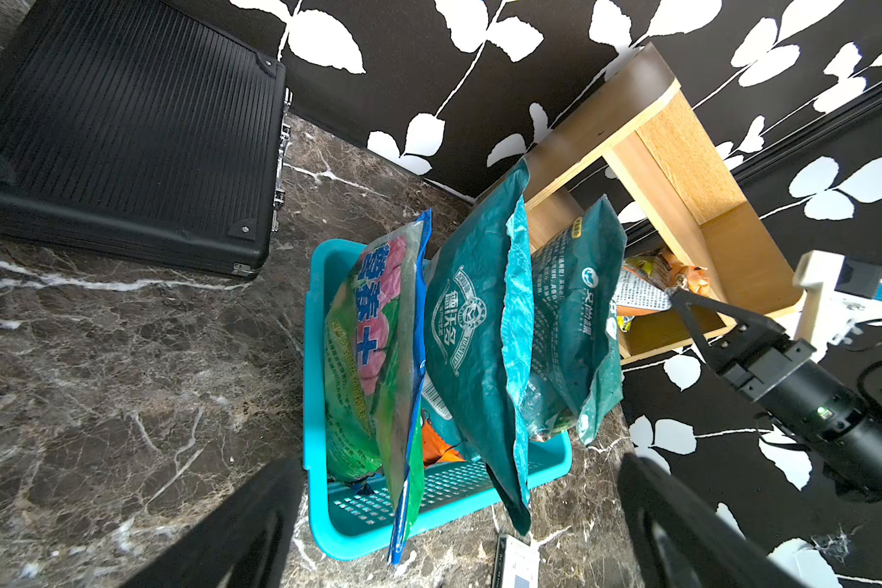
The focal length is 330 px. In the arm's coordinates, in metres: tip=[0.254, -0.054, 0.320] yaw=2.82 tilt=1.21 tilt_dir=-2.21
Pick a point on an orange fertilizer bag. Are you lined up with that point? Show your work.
Orange fertilizer bag: pixel (643, 293)
Going straight down, the gripper lands at: (241, 517)
Offset right in the picture ≈ 0.272 m
Offset up in the picture ≈ 0.190 m
Picture right, in the arm's axes = (cos(yaw), sin(yaw)) = (cos(2.82), sin(2.82)) = (-0.949, 0.316)
Picture up, in the arm's axes = (-sin(yaw), cos(yaw)) = (-0.316, -0.949)
Move = offset right · picture right + offset up · picture up = 0.272 · (-0.949, 0.316) + 0.190 · (-0.316, -0.949) = (-0.318, -0.094) m
Target = tip + move = (0.254, -0.054) + (-0.318, -0.094) = (-0.064, -0.148) m
Distance to move = √((-0.318)² + (-0.094)²) = 0.332 m
Lined up (within 0.02 m)? 0.332 ≥ 0.02, so no
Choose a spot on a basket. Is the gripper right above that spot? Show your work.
Basket: pixel (315, 388)
Going straight down, the gripper lands at: (241, 517)
Offset right in the picture ≈ 0.006 m
Offset up in the picture ≈ 0.078 m
Picture right, in the arm's axes = (cos(yaw), sin(yaw)) = (cos(2.82), sin(2.82)) = (-0.949, 0.316)
Picture up, in the arm's axes = (-sin(yaw), cos(yaw)) = (-0.316, -0.949)
Move = offset right · picture right + offset up · picture up = 0.006 · (-0.949, 0.316) + 0.078 · (-0.316, -0.949) = (-0.030, -0.072) m
Target = tip + move = (0.254, -0.054) + (-0.030, -0.072) = (0.224, -0.126) m
Distance to move = √((-0.030)² + (-0.072)²) = 0.078 m
Lined up (within 0.02 m)? 0.078 ≥ 0.02, so no
